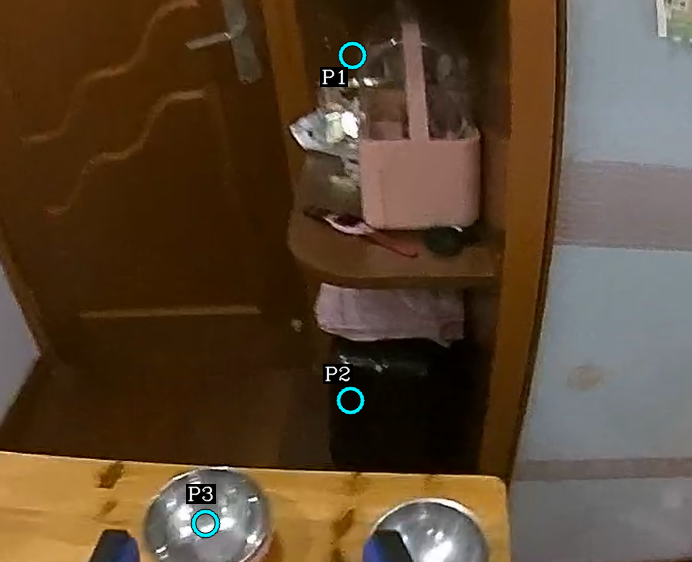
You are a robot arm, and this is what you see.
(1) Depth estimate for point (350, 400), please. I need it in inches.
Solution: 49.1 inches
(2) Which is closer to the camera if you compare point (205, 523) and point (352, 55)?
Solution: point (205, 523)
